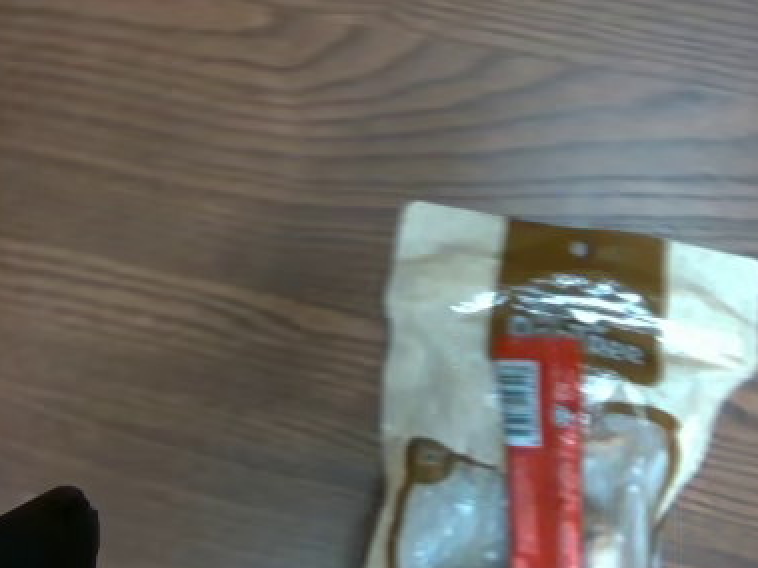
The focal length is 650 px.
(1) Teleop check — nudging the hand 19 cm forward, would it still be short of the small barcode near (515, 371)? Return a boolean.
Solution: False
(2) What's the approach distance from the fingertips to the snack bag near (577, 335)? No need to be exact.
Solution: In the gripper's forward direction, the gap from the tips to the snack bag near (577, 335) measures 0.15 m.
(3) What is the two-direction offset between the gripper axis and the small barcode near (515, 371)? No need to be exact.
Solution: Aligning the claw with the small barcode near (515, 371) in the gripper frame takes 0.03 m right and 0.06 m down.
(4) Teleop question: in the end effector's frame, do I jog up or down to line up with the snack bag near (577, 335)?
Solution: In the gripper's own frame, the vertical direction toward the snack bag near (577, 335) is down.
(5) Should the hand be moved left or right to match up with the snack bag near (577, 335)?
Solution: Relative to the gripper, the snack bag near (577, 335) is on the right.
